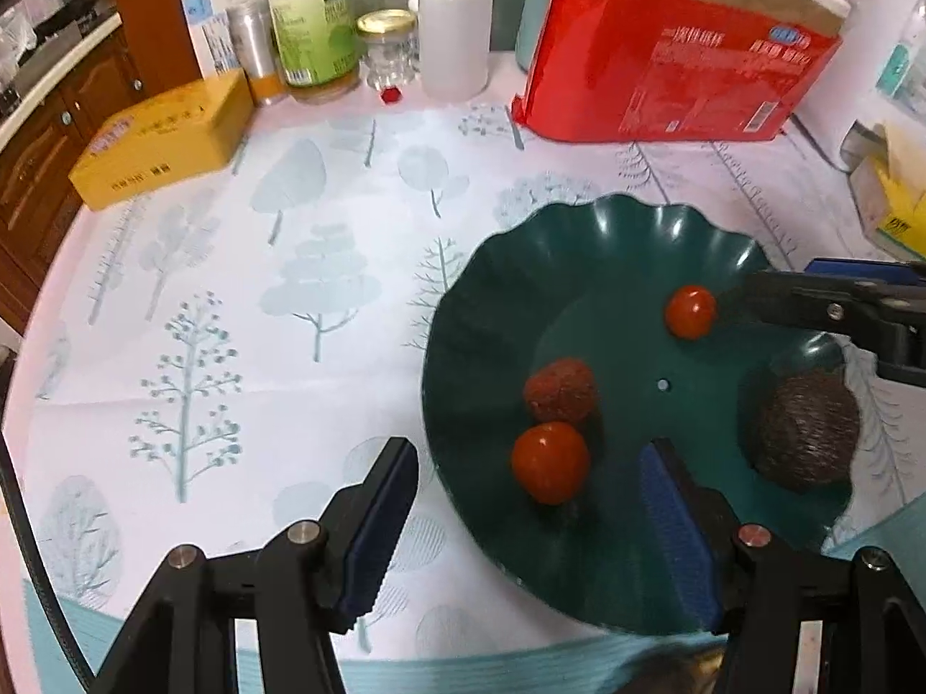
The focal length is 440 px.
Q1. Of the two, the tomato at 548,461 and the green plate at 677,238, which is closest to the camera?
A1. the tomato

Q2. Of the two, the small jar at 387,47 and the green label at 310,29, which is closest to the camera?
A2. the green label

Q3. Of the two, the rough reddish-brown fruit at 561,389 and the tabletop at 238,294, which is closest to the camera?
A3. the rough reddish-brown fruit

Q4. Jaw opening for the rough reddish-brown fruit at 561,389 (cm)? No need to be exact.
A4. 3 centimetres

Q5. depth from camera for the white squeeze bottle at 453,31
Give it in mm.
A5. 294 millimetres

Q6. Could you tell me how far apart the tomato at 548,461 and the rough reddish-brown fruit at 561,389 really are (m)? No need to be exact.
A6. 0.03 metres

